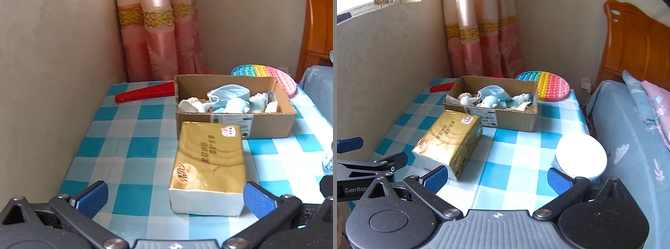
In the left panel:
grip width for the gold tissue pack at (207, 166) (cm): 9.2
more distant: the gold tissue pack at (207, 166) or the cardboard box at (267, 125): cardboard box
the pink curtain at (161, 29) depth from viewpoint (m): 0.538
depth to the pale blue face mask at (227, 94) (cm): 40.1
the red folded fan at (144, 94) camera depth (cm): 51.0
